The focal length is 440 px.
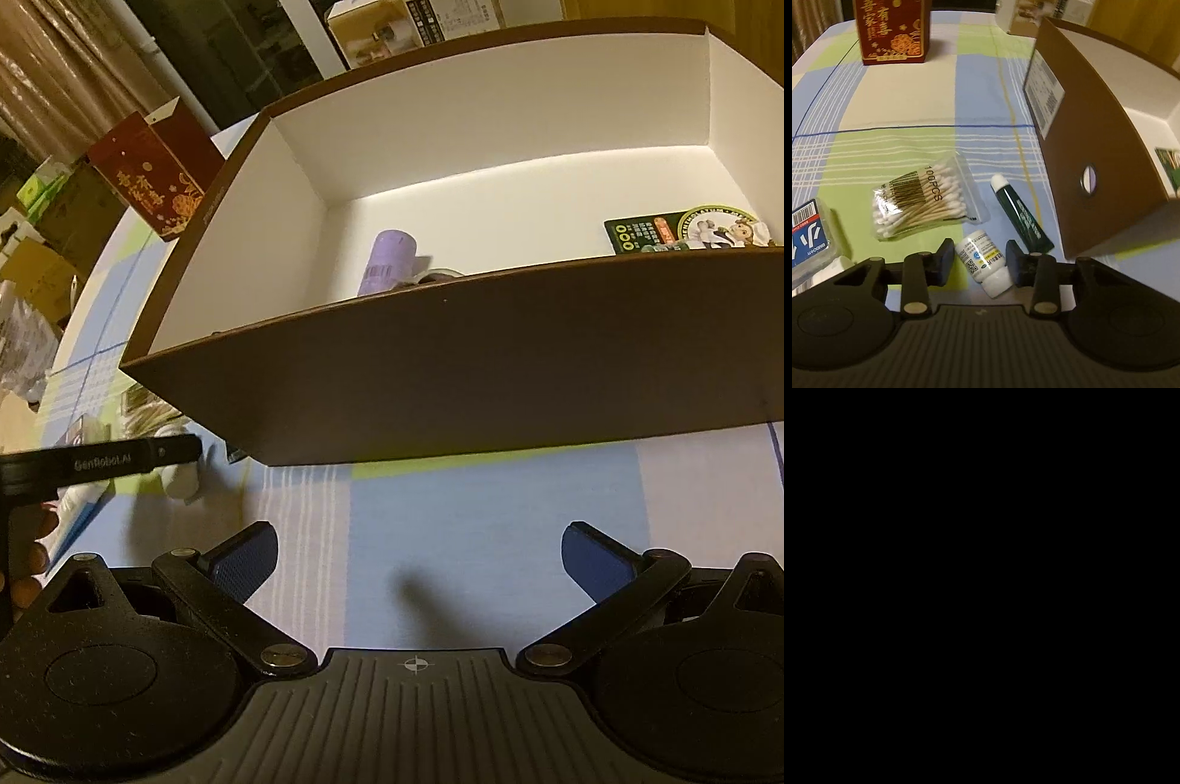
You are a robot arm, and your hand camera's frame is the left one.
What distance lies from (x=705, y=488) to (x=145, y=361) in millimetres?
249

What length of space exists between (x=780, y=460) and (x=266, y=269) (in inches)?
12.55

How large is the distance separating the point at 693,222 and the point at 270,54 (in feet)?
9.559

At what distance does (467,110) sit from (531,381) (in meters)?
0.243

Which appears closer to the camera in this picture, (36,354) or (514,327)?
(514,327)

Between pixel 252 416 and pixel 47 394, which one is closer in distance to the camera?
pixel 252 416

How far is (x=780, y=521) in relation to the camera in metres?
0.142

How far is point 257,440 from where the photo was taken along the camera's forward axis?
0.746 ft

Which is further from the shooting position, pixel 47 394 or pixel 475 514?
pixel 47 394

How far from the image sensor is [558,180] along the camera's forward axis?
0.965 feet

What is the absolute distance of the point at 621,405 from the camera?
0.164 metres

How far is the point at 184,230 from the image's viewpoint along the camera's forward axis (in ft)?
0.722

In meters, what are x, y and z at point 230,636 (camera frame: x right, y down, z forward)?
(-0.026, 0.038, 0.060)

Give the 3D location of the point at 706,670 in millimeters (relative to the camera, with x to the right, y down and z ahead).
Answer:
(43, 38, 42)

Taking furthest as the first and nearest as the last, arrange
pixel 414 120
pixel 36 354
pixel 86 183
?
pixel 86 183 > pixel 36 354 > pixel 414 120

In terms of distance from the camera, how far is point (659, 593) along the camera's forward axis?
6.6cm

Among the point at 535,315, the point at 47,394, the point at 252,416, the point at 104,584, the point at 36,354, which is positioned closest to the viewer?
the point at 104,584

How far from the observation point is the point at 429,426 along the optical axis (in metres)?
0.196

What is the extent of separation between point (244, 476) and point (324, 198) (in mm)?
247

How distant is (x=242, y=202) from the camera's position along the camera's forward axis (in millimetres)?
266

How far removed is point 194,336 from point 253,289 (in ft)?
0.211

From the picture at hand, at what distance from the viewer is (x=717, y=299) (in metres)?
0.105

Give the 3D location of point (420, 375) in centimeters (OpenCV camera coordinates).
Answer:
(1.0, -0.6, 15.9)
